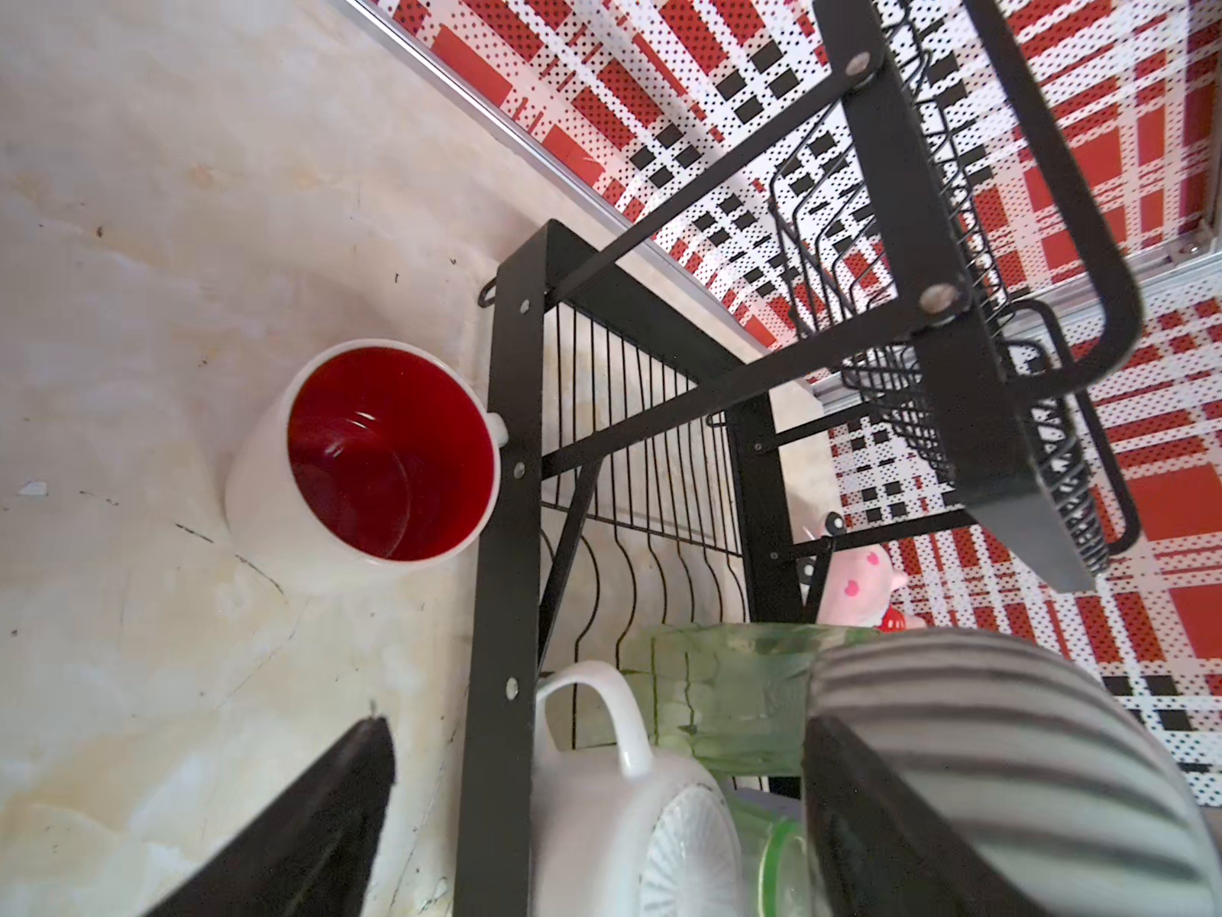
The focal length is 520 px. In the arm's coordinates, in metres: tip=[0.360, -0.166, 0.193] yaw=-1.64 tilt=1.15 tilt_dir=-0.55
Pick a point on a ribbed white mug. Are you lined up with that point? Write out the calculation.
Ribbed white mug: pixel (1004, 762)
Spot straight below the gripper: (279, 741)
Gap right in the picture: about 0.074 m
Gap up in the picture: about -0.004 m
Picture right, in the arm's axes = (cos(yaw), sin(yaw)) = (cos(-1.64), sin(-1.64)) = (-0.069, -0.998)
Picture up, in the arm's axes = (-sin(yaw), cos(yaw)) = (0.998, -0.069)
Move = gap right * picture right + gap up * picture up = 0.074 * (-0.069, -0.998) + (-0.004) * (0.998, -0.069) = (-0.009, -0.074) m
New position = tip + move = (0.360, -0.166) + (-0.009, -0.074) = (0.351, -0.240) m
Length of the move = sqrt((-0.009)^2 + (-0.074)^2) = 0.075 m
Lined up (within 0.02 m)? 0.075 >= 0.02, so no
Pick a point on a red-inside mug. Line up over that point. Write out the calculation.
Red-inside mug: pixel (386, 460)
Spot straight below the gripper: (279, 741)
Gap right in the picture: about 0.015 m
Gap up in the picture: about 0.117 m
Picture right, in the arm's axes = (cos(yaw), sin(yaw)) = (cos(-1.64), sin(-1.64)) = (-0.069, -0.998)
Picture up, in the arm's axes = (-sin(yaw), cos(yaw)) = (0.998, -0.069)
Move = gap right * picture right + gap up * picture up = 0.015 * (-0.069, -0.998) + 0.117 * (0.998, -0.069) = (0.116, -0.023) m
New position = tip + move = (0.360, -0.166) + (0.116, -0.023) = (0.476, -0.189) m
Length of the move = sqrt(0.116^2 + (-0.023)^2) = 0.118 m
Lined up before moving (within 0.02 m)? 0.118 >= 0.02, so no
